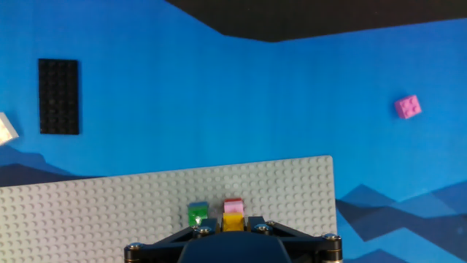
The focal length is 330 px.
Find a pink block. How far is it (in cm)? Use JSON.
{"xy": [407, 107], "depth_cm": 29.9}
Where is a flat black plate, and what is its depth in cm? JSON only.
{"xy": [59, 96], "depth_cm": 28.3}
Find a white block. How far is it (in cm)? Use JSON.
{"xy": [6, 128], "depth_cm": 27.6}
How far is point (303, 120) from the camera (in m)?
0.302
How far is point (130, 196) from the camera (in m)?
0.296
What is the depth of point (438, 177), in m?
0.317
